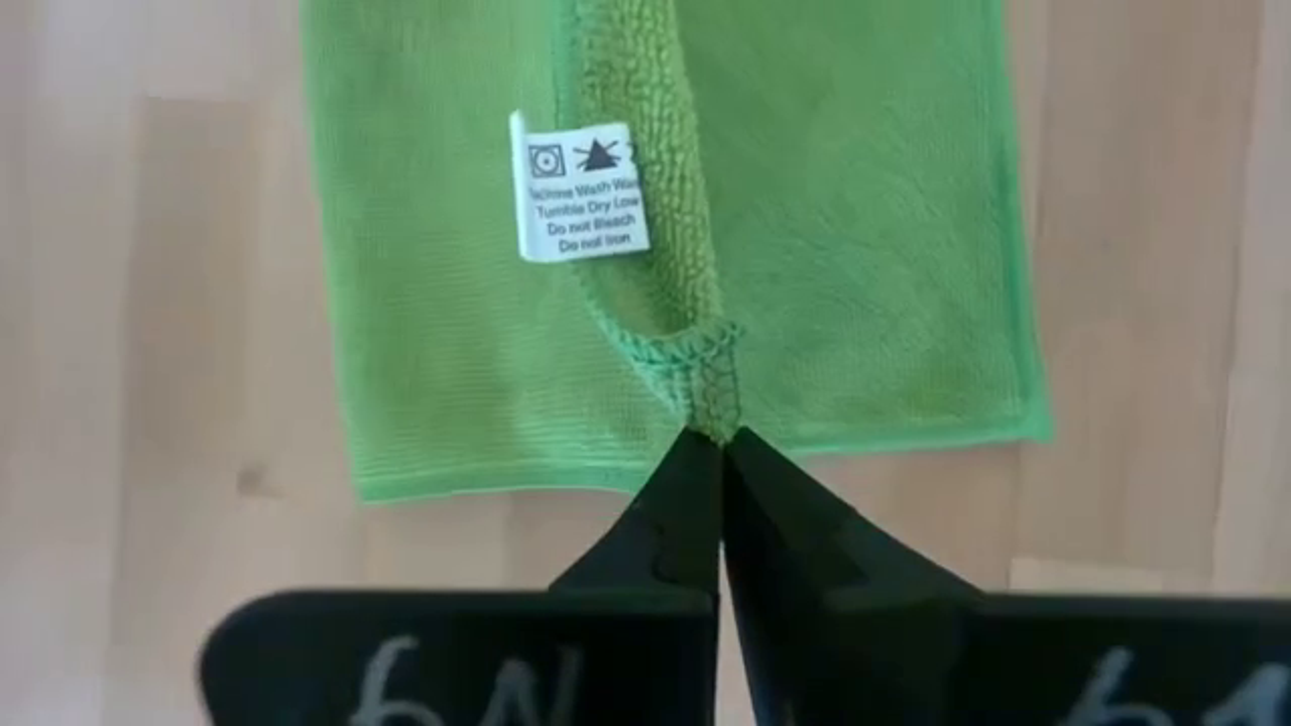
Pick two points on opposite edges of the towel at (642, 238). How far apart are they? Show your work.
Actual size: about 20.3 cm
Edges: (328, 251), (1019, 224)
Apparent size = sqrt((1019 - 328)^2 + (251 - 224)^2) = 692 px
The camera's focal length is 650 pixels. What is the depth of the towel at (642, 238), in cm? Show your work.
Depth = focal length * actual size / apparent size = 650 * 20.3 / 692 = 19.1 cm
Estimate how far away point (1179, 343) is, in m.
0.169
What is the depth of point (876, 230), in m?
0.178
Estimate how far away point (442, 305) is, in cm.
19.7
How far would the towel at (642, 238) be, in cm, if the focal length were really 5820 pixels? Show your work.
Depth = focal length * actual size / apparent size = 5820 * 20.3 / 692 = 170.7 cm
